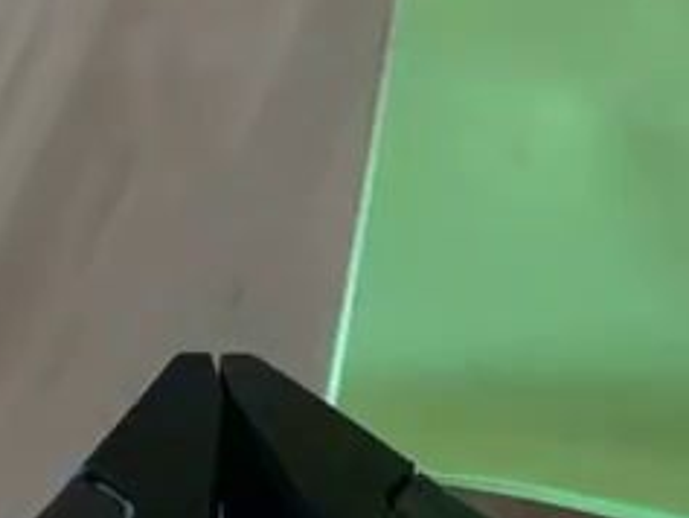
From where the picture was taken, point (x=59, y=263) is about 5.5 inches away.
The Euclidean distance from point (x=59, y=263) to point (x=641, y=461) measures 3.4 inches.
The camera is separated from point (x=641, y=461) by 5.6 inches.
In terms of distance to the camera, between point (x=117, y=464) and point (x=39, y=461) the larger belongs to point (x=39, y=461).
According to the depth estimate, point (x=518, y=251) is 5.7 inches from the camera.
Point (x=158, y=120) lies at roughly 5.6 inches from the camera.
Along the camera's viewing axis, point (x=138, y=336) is 5.5 inches out.
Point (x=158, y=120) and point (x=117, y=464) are 3.1 inches apart.
